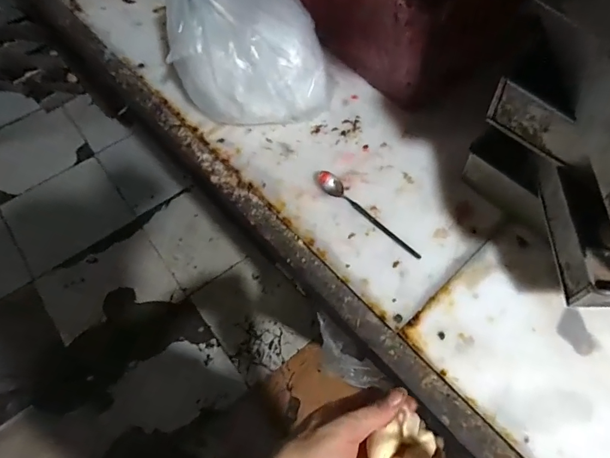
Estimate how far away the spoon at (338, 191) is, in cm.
57.8
